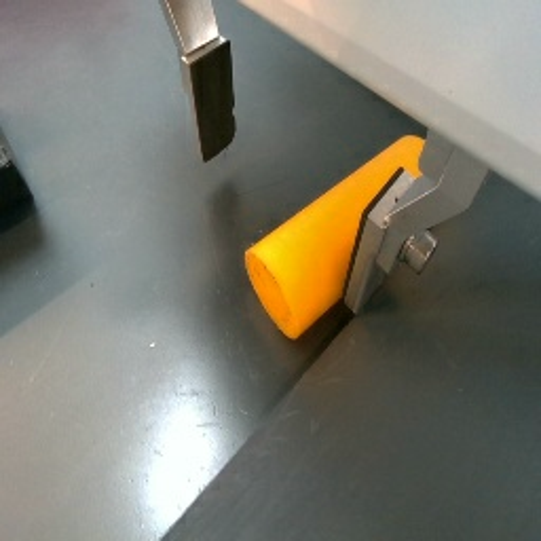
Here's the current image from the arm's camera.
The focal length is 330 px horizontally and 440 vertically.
how far away is the point at column 337, row 72 from the camera in this shot
I need it in centimetres.
Answer: 23.0 cm
Pick the nearer of the point at column 81, row 75 and the point at column 307, row 235.
Answer: The point at column 307, row 235
how far apart the point at column 313, row 449 and the point at column 22, row 184
I need it in centimetres.
Answer: 15.7 cm
What's the range from the camera to the point at column 22, row 184? I need it in centimetres.
Answer: 15.3 cm
